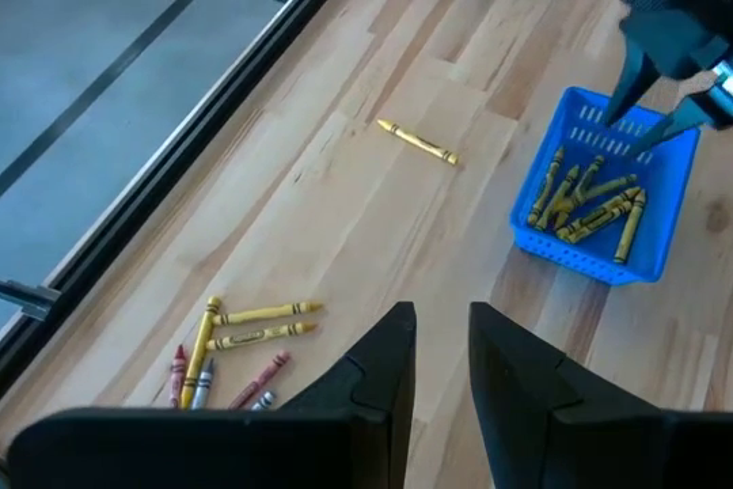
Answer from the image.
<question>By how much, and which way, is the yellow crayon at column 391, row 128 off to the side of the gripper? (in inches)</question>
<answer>Around 1.0 inches left.</answer>
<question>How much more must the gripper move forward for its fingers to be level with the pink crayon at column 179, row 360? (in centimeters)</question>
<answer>Still 20.6 centimeters.</answer>
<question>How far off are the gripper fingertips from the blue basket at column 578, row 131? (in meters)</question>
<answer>0.361 meters from the fingertips.</answer>
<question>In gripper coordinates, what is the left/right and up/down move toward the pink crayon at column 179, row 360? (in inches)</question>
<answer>The in-plane displacement from the gripper axis to the pink crayon at column 179, row 360 amounts to 7.6 inches left and 6.0 inches down.</answer>
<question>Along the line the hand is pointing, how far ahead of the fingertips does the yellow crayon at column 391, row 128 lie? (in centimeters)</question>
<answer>Close to 36.1 centimeters.</answer>
